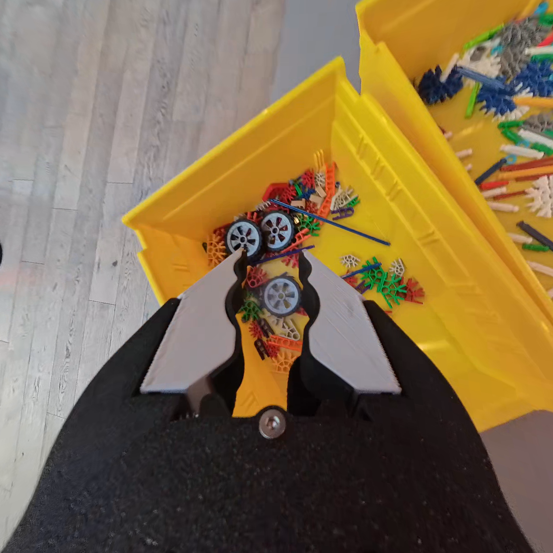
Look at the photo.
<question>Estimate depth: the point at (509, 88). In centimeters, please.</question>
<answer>21.4 cm.</answer>
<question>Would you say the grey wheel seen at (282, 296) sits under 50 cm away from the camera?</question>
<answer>Yes.</answer>
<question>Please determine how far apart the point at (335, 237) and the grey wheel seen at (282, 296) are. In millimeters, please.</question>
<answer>87 mm.</answer>
